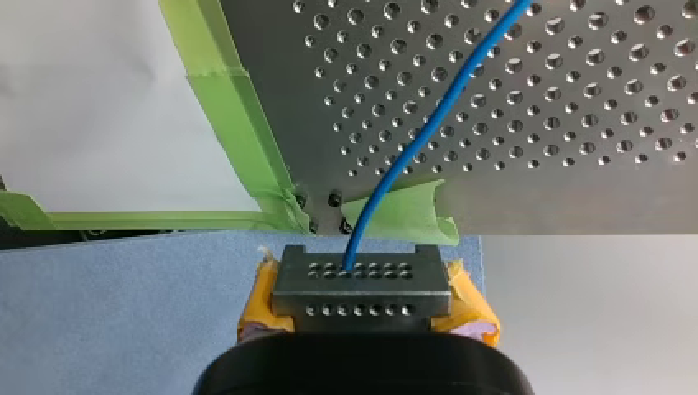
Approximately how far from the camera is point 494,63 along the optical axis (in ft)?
0.90

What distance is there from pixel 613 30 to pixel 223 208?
313mm

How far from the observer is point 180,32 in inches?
11.91

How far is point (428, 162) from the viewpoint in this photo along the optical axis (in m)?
0.34

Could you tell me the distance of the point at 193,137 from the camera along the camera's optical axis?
0.37 m

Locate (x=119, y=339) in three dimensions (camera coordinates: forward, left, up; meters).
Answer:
(0.546, 0.254, -0.141)

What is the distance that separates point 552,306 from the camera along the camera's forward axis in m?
0.44

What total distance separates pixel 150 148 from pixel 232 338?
0.23 m

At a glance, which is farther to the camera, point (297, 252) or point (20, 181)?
point (20, 181)

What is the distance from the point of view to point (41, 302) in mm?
530

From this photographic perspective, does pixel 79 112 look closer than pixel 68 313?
Yes

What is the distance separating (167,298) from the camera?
1.654 ft

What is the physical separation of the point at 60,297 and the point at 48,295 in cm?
1.2

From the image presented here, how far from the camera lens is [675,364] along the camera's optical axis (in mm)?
456

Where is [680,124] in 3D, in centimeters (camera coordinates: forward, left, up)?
(27.8, -18.4, 4.9)

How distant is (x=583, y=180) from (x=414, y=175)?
0.358 feet

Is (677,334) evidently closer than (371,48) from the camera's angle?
No
